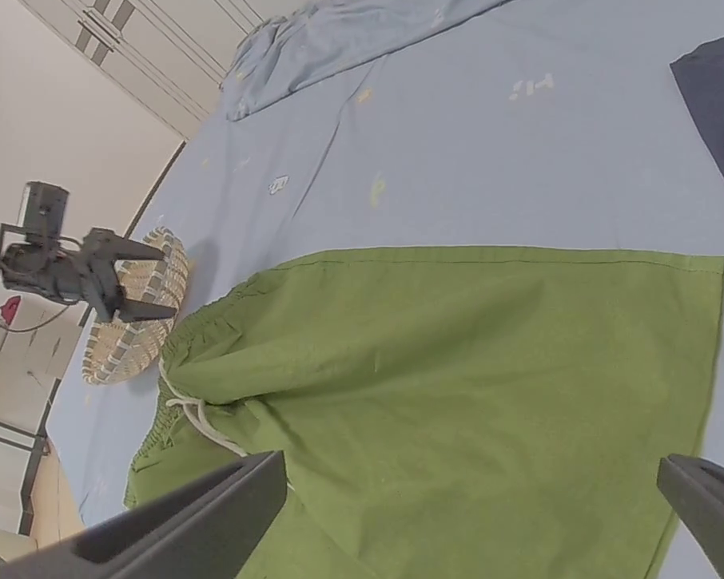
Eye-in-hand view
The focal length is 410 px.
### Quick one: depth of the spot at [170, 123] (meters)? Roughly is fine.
2.18

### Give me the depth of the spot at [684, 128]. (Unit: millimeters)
235

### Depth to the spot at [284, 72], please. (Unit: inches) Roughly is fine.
34

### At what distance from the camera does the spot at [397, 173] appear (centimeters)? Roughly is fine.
44

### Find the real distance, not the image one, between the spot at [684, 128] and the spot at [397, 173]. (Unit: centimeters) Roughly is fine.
29

